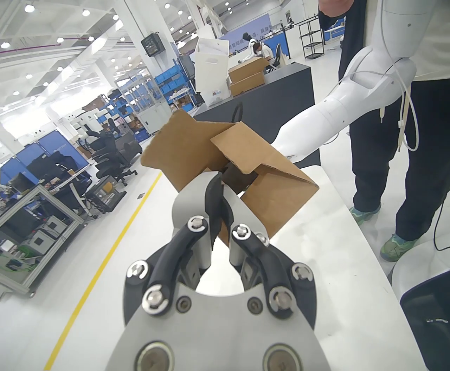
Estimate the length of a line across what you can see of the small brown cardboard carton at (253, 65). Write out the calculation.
Physical size ≈ 22.7 cm
Edges: (230, 76), (267, 60)
Size in pixels = sqrt((267 - 230)^2 + (76 - 60)^2) = 40 px
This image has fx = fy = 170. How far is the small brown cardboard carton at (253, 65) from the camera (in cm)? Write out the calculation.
Distance = focal length * physical size / size in pixels = 170 * 22.7 / 40 = 96.5 cm
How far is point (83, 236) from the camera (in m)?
2.415
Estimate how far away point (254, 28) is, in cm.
566.3
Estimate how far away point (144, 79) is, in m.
5.536
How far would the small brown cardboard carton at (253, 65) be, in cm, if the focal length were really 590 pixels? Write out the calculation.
Distance = focal length * physical size / size in pixels = 590 * 22.7 / 40 = 334.8 cm
